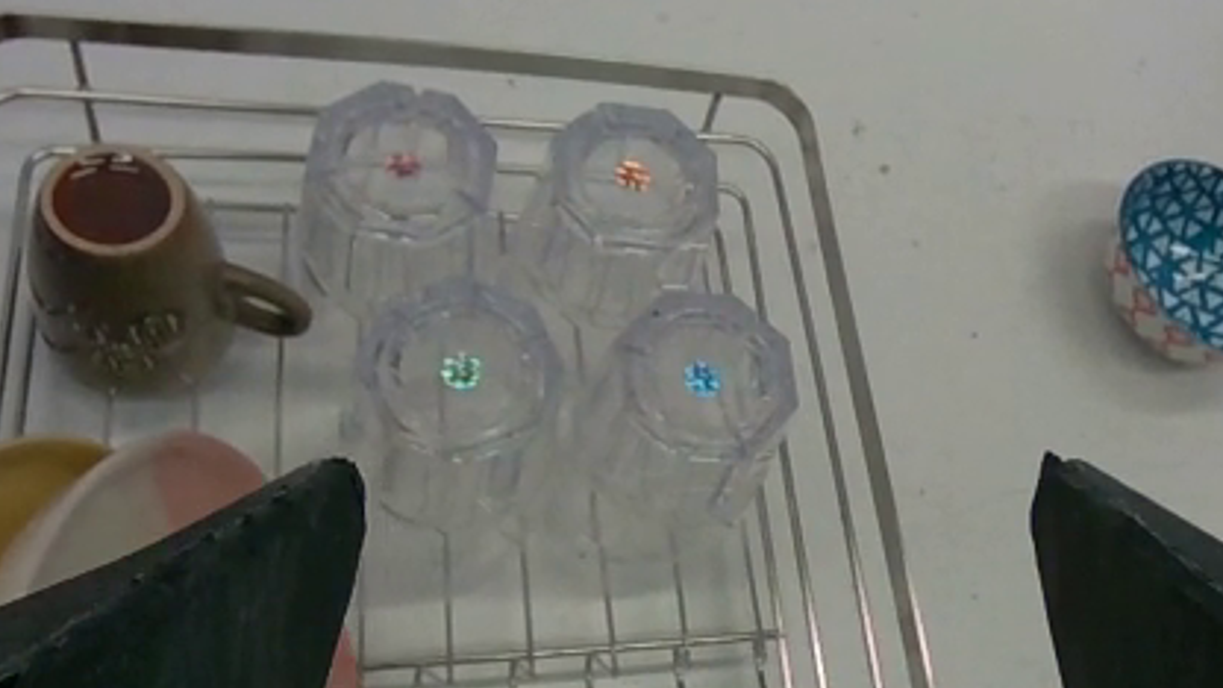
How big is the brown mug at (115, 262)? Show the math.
Physical size ≈ 8.6 cm
Opposite edges: (41, 188), (214, 361)
Apparent size = √((214 - 41)² + (361 - 188)²) = 245 px
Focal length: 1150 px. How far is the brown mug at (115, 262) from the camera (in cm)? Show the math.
Distance = focal length · physical size / apparent size = 1150 · 8.6 / 245 = 40.4 cm
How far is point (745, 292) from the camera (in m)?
0.56
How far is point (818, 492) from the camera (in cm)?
52.1
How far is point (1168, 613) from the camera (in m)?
0.10
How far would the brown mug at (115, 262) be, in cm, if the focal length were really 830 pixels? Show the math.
Distance = focal length · physical size / apparent size = 830 · 8.6 / 245 = 29.1 cm
